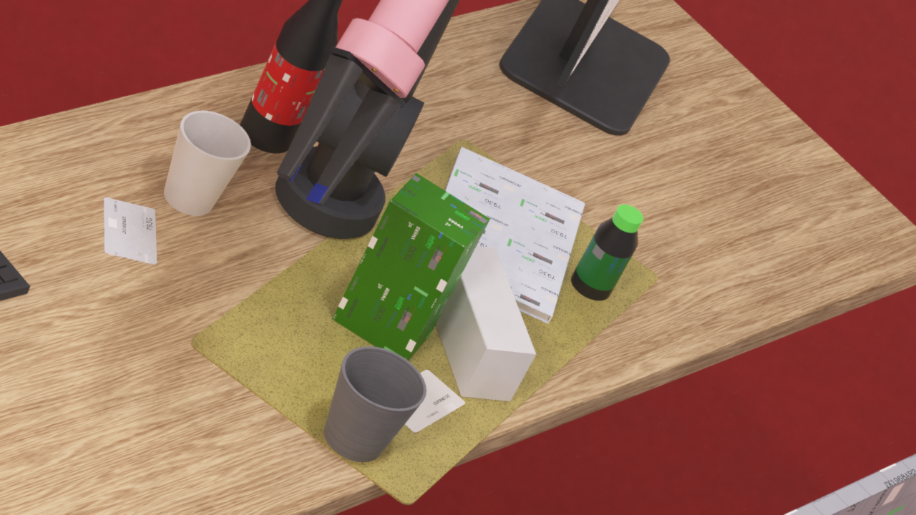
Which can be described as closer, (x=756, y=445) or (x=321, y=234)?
(x=321, y=234)

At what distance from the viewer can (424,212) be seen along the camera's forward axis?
2985mm

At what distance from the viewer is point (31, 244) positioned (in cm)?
298.6

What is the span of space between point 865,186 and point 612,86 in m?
0.333

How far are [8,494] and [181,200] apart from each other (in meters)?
0.482

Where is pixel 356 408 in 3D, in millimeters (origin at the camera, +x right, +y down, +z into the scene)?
(-95, 142, 2878)

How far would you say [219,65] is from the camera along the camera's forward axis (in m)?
4.548

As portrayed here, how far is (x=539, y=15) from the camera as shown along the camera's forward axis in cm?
363.6

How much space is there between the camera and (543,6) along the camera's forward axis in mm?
3653

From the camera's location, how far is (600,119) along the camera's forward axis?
11.545 feet

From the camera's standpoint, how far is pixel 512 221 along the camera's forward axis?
329.7 centimetres

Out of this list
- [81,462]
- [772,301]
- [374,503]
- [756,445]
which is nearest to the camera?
[81,462]

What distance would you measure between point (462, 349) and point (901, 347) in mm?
1749

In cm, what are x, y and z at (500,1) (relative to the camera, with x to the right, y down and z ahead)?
(6.9, -41.7, 498.2)

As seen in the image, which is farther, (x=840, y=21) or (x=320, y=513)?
(x=840, y=21)

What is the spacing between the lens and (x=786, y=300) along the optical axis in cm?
340.7

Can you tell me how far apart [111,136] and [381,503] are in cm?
95.0

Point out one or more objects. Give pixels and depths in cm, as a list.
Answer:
- box (411, 267): 300.4 cm
